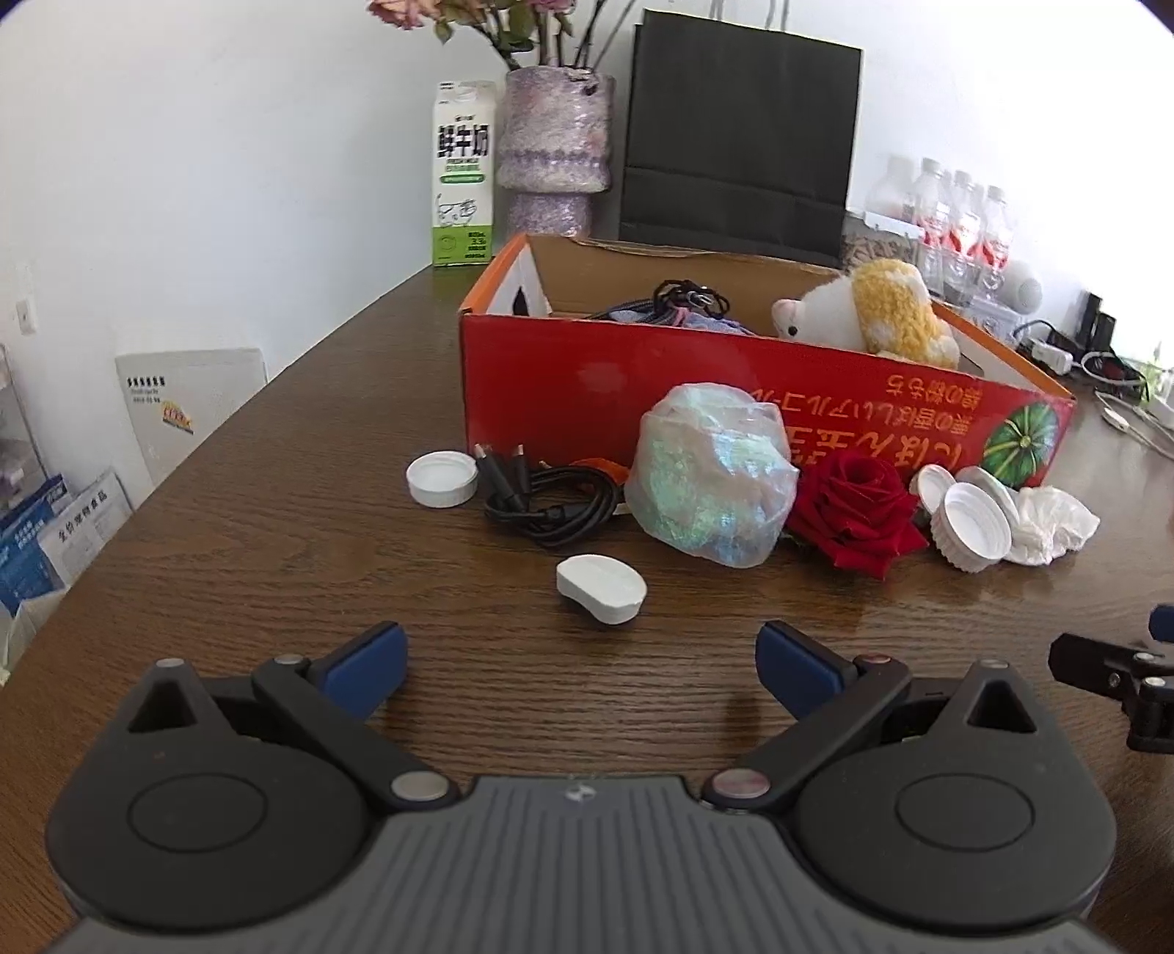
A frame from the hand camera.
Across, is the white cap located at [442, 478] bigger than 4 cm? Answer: Nope
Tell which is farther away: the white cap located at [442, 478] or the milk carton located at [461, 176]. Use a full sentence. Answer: Of the white cap located at [442, 478] and the milk carton located at [461, 176], the more distant from the viewpoint is the milk carton.
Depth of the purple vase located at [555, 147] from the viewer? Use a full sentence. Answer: The camera sees the purple vase located at [555, 147] at a depth of 50.1 cm.
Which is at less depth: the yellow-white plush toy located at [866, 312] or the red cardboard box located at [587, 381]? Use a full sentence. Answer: Comparing how far the yellow-white plush toy located at [866, 312] and the red cardboard box located at [587, 381] are from the camera, the nearer is the red cardboard box.
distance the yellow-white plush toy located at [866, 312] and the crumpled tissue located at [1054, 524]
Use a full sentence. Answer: As the crow flies, the yellow-white plush toy located at [866, 312] to the crumpled tissue located at [1054, 524] is 17.8 cm.
